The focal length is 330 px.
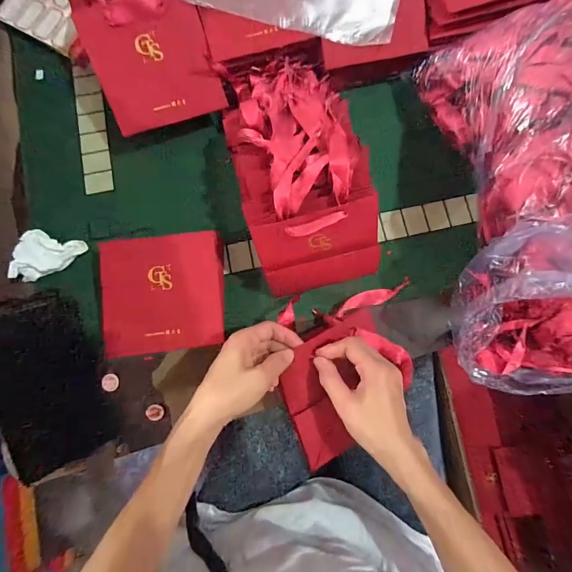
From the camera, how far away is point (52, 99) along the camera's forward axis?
46.9 centimetres

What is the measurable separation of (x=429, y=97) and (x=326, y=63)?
151 millimetres

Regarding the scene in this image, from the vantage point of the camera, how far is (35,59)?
0.474m

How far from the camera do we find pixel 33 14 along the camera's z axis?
1.529 feet

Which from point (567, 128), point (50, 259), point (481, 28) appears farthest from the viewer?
point (50, 259)

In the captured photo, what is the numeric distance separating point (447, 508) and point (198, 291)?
342 mm

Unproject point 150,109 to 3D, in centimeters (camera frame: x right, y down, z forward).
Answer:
(-17.4, -23.2, 41.3)

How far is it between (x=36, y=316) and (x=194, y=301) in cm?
21.6

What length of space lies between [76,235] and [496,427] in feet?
3.091

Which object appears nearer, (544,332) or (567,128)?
(567,128)

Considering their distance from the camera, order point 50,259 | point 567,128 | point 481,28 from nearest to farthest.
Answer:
point 567,128, point 481,28, point 50,259

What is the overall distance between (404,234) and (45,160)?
513 millimetres

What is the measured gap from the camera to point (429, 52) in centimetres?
39.2

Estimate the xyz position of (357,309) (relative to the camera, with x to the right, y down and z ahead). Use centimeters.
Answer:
(9.4, 2.5, 42.6)

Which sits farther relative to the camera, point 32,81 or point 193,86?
point 32,81

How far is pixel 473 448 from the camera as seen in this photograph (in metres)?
0.835

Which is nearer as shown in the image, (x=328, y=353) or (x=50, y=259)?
(x=328, y=353)

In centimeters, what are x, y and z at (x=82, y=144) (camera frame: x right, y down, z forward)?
(-29.1, -20.9, 47.3)

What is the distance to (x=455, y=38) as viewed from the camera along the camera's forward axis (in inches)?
14.64

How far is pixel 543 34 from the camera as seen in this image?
0.303 metres

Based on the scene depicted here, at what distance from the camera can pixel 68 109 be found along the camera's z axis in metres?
0.469

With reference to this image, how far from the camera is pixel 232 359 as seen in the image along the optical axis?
341 millimetres

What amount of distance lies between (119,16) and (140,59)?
4.6cm
